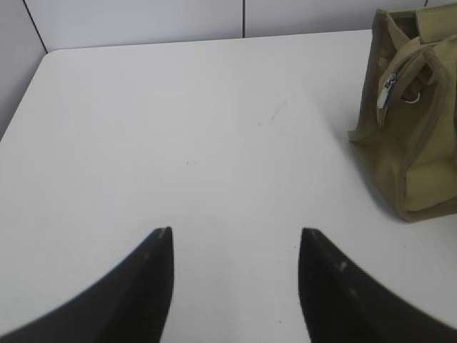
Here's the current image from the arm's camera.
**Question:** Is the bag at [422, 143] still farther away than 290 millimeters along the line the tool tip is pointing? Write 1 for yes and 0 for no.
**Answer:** 0

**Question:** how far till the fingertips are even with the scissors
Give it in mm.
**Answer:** No scissors in this image

